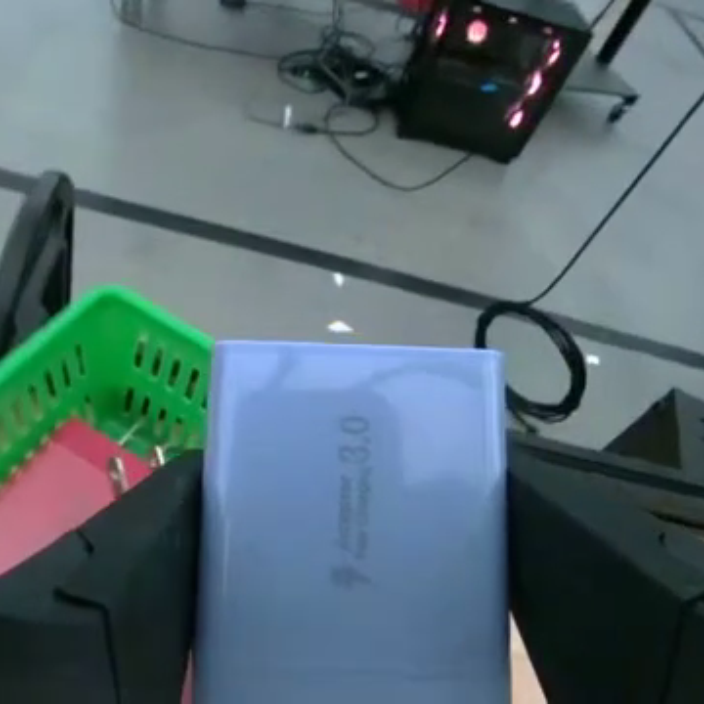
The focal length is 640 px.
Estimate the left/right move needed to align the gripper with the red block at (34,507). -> 8.2 centimeters left
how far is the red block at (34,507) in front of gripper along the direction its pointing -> 6.0 centimeters
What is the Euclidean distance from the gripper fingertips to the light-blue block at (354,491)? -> 1.9 centimeters
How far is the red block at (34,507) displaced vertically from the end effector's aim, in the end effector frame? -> 4.7 centimeters down
